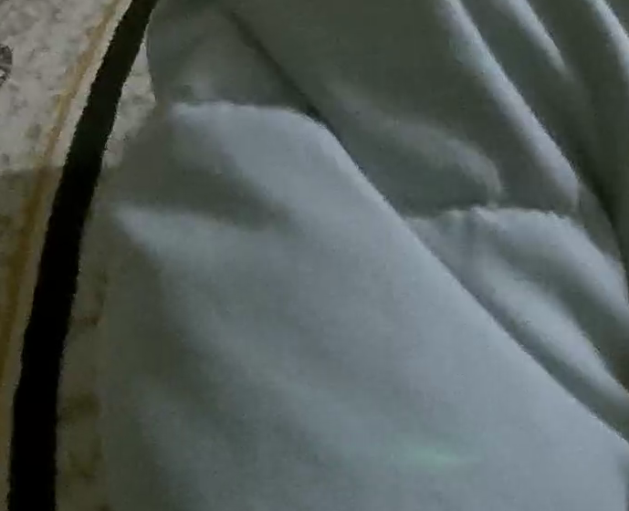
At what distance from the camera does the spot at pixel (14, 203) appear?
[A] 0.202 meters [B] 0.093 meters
A

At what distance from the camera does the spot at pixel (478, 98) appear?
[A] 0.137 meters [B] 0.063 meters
B

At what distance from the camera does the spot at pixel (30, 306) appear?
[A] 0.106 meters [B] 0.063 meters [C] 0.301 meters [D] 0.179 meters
D

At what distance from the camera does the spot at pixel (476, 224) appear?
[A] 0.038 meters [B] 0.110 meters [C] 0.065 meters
C

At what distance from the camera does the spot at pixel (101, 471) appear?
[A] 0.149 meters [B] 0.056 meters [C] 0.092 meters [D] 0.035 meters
A

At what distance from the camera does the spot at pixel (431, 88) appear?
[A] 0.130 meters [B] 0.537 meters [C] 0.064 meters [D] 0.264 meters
C

